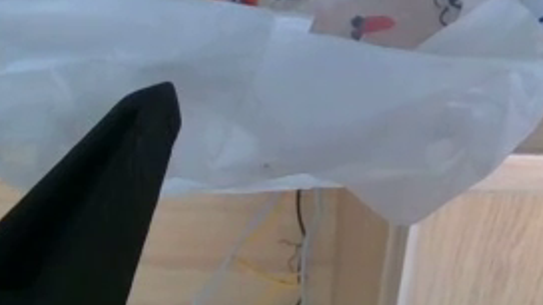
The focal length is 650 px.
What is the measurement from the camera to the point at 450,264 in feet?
0.95

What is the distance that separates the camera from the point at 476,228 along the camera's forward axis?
274mm

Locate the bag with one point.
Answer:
(272, 58)

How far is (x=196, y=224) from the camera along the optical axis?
3.039 feet

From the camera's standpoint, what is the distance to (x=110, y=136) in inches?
4.32

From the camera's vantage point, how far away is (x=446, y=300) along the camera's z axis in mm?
303

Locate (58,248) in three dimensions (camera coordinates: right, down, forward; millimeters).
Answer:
(-26, 12, 90)

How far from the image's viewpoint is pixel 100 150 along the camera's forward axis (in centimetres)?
10.7

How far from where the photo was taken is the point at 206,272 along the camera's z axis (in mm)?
983

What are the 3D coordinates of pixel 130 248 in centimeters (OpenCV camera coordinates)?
(-2.1, 1.5, 11.0)

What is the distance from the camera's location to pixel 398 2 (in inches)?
13.00
